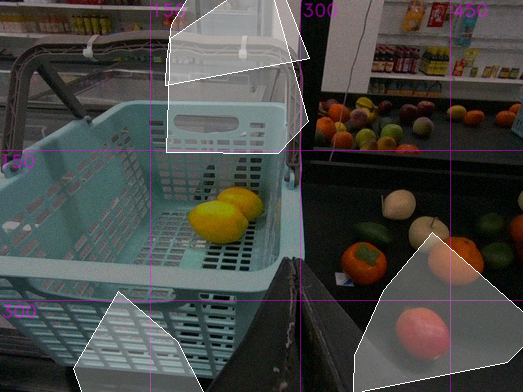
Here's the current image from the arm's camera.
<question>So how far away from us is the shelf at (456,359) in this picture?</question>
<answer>51.9 cm.</answer>
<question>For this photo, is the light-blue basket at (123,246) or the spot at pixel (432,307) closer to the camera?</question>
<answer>The light-blue basket at (123,246).</answer>
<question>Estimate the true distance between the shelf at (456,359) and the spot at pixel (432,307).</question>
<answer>10.3 cm.</answer>
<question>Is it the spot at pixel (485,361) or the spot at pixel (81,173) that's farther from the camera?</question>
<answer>The spot at pixel (485,361).</answer>
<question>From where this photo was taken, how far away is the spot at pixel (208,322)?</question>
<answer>24.9 cm.</answer>
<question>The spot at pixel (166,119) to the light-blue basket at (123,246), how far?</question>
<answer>20.8 cm.</answer>
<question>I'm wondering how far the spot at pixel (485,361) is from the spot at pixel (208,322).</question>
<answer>51.1 cm.</answer>
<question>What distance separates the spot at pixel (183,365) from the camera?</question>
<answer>31.2 cm.</answer>
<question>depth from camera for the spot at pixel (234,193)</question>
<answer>52.9 cm.</answer>
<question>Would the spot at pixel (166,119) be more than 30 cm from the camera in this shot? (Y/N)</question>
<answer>Y.</answer>
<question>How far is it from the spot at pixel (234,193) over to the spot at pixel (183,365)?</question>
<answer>27.8 cm.</answer>
